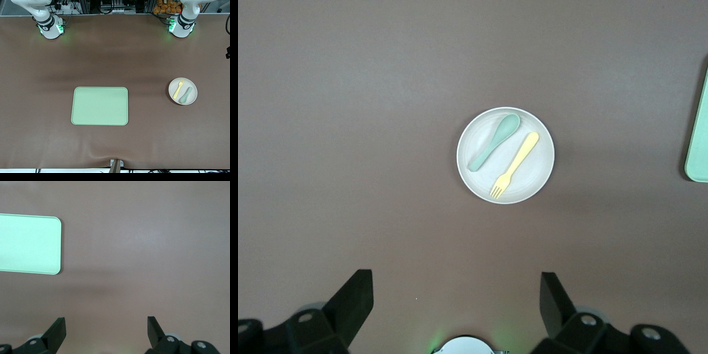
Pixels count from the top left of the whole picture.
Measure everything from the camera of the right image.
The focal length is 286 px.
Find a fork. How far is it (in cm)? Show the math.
Position in the image: (515, 166)
Edge pixels: (493, 197), (536, 132)
Apparent size = √((536 - 493)² + (197 - 132)²) = 78 px
Physical size ≈ 16.3 cm
Distance from the camera = focal length × physical size / apparent size = 286 × 16.3 / 78 = 59.8 cm
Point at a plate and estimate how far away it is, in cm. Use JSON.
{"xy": [538, 176], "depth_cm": 60.2}
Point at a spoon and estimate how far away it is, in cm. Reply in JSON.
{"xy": [493, 142], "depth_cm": 58.5}
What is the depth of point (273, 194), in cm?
64.3
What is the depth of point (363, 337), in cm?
72.3
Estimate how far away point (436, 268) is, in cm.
67.1
